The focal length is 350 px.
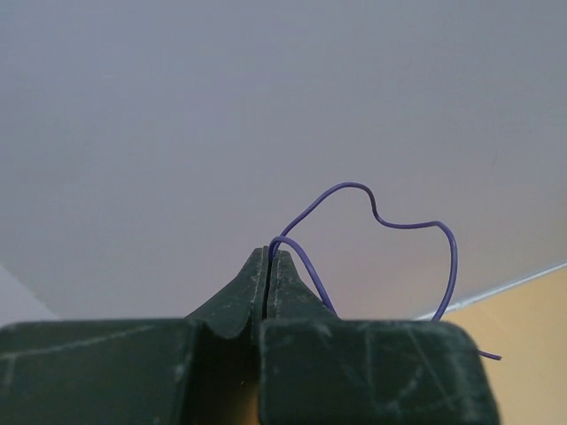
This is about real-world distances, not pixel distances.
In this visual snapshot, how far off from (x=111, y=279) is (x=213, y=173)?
19.5 cm

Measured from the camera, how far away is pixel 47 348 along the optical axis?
0.106 feet

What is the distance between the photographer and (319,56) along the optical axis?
1.165 ft

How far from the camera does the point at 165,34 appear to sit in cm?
30.8

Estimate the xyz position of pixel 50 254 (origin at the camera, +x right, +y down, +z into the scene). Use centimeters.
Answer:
(-27.2, 4.3, 39.5)

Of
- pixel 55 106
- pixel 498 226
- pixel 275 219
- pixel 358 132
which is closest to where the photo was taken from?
pixel 55 106

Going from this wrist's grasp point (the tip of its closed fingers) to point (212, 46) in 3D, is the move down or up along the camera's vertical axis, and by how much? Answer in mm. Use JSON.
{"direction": "up", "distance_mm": 177}

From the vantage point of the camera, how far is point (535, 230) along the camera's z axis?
63.9 centimetres

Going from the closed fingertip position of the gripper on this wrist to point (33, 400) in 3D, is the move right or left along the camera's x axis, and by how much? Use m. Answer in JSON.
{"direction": "left", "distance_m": 0.016}

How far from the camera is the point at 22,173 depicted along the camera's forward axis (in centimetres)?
33.8

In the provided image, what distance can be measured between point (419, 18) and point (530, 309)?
1.976 ft

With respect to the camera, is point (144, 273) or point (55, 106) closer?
point (55, 106)

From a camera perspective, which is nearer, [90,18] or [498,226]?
[90,18]

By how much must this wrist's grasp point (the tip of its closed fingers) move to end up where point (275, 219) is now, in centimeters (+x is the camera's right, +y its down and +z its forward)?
(-0.9, -1.4, 30.8)

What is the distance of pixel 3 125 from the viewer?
31.2 centimetres

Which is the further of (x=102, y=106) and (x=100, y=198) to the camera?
(x=100, y=198)

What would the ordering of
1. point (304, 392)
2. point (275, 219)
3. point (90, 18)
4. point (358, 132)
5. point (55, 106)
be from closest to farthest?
point (304, 392)
point (90, 18)
point (55, 106)
point (358, 132)
point (275, 219)

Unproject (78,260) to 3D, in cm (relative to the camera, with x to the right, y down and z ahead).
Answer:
(-24.8, 5.2, 41.0)

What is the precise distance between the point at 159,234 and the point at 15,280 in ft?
0.534

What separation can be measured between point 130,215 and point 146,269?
0.085m

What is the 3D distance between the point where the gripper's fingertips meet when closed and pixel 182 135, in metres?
0.257

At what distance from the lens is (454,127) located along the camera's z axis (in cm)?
45.3

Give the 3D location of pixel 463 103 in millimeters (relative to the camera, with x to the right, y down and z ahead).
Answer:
(225, -145, 436)

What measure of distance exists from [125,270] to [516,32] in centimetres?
55.2

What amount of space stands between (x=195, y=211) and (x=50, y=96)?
180 mm

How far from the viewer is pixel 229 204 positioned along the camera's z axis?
426mm

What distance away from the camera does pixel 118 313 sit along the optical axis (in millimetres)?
475
